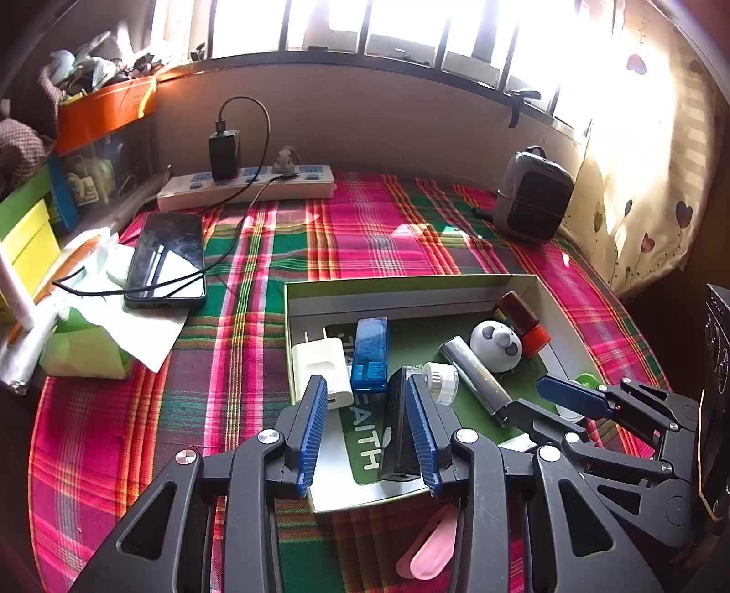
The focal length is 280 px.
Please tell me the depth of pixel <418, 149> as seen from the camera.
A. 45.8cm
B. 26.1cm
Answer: A
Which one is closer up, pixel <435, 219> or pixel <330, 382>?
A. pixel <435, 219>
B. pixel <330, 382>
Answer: B
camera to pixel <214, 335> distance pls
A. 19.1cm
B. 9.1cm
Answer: A
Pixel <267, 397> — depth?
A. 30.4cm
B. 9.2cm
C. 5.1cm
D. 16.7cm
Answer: D
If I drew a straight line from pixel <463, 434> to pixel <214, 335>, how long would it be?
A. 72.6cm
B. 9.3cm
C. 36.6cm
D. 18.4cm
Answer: D
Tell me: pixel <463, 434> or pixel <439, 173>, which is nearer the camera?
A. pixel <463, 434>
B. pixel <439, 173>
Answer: A
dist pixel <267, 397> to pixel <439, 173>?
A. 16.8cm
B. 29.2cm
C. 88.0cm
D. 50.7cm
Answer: D
